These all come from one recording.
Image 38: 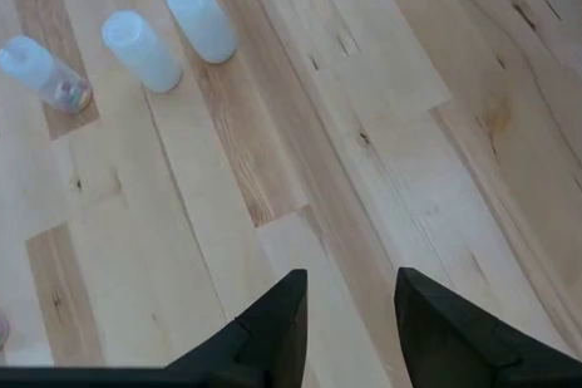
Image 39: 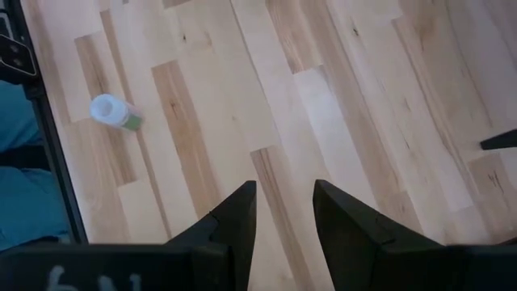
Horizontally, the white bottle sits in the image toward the left.
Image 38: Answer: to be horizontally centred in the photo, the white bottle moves right.
